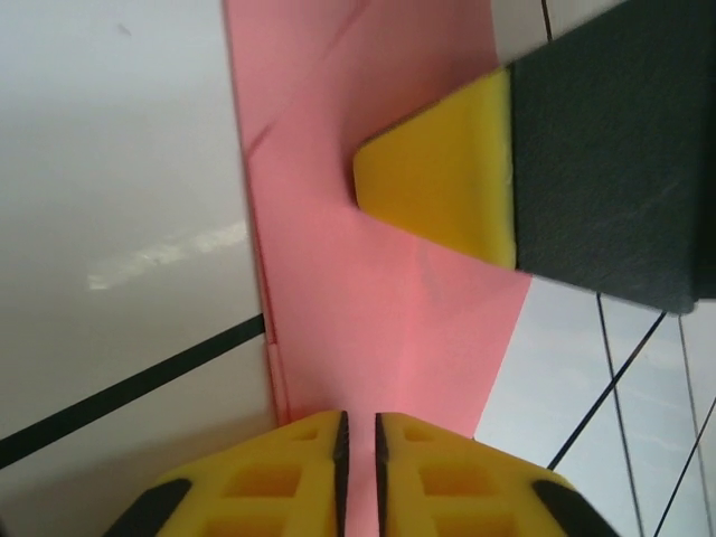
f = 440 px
Question: What distance is pixel <166, 94> from the camera at? (in cm) Answer in a sentence.
Answer: From the lens, pixel <166, 94> is about 7.9 cm away.

Question: which one closer to camera, pixel <59, 170> or pixel <350, 312>? Answer in a sentence.
Answer: Out of pixel <59, 170> and pixel <350, 312>, closest to the camera is pixel <59, 170>.

Question: Give the depth of pixel <429, 76> relative to the camera. (in cm) Answer in a sentence.
Answer: The distance from the camera to pixel <429, 76> is 12.3 cm.

Question: Using depth, how far is pixel <71, 380> from pixel <166, 94>? (in cm) Answer in a sentence.
Answer: The direct distance between pixel <71, 380> and pixel <166, 94> works out to 5.1 cm.

Question: I'd like the distance from the camera to pixel <74, 515>. (in cm) Answer in a sentence.
Answer: Along the camera's viewing axis, pixel <74, 515> is 6.9 cm out.

Question: What is the Euclidean distance between pixel <350, 312> and pixel <429, 76>? (in cm) Answer in a sentence.
Answer: The distance separating pixel <350, 312> and pixel <429, 76> is roughly 7.0 cm.

Question: Estimate how far pixel <59, 170> lies from pixel <357, 130> in the physical scene. (in cm) Tell me briefly.
Answer: Straight-line distance, pixel <357, 130> to pixel <59, 170>: 6.3 cm.

